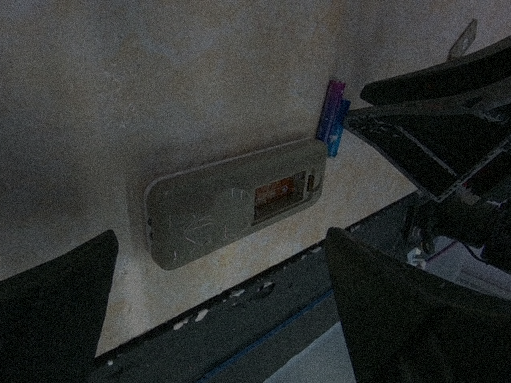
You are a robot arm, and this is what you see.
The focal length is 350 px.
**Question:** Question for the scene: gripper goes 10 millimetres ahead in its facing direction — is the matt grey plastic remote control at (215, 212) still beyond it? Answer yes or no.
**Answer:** yes

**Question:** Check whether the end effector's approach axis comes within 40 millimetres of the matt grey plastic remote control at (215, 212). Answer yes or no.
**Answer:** yes

